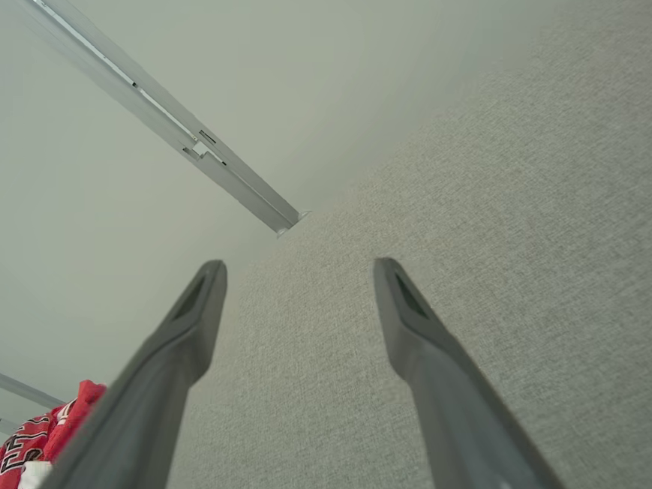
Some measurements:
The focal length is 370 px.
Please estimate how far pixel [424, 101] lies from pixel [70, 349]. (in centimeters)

About 111.2 centimeters

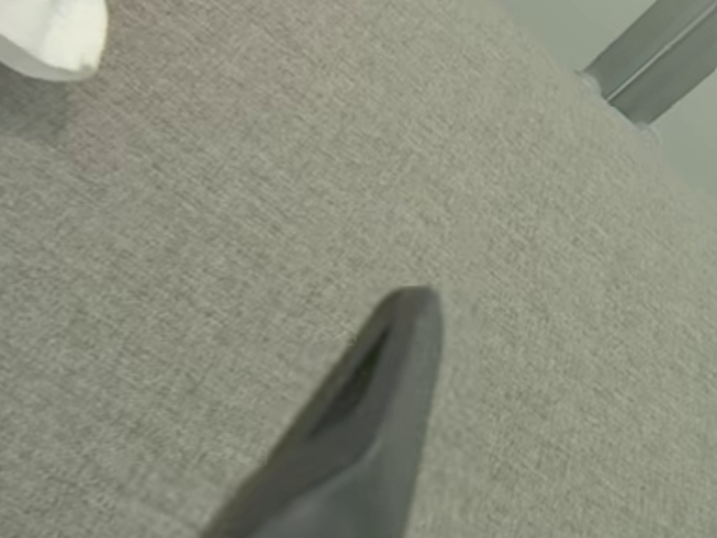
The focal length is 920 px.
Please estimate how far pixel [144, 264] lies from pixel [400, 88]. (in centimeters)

About 12.2 centimeters

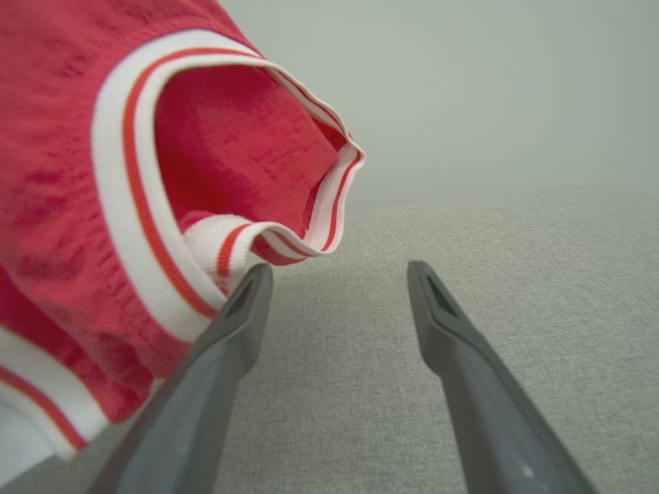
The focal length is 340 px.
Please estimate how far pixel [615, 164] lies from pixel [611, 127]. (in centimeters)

About 8.3 centimeters

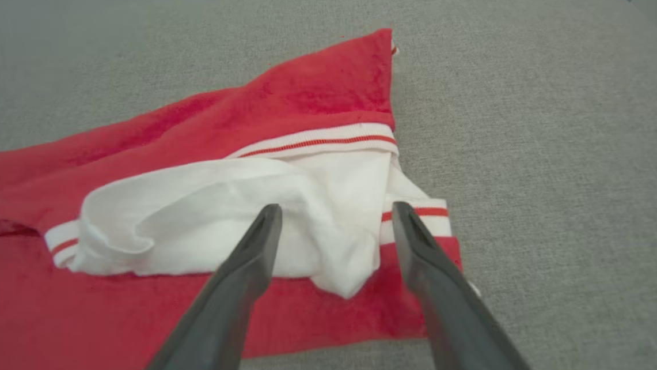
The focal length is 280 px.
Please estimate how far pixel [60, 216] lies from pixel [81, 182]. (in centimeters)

About 2.0 centimeters

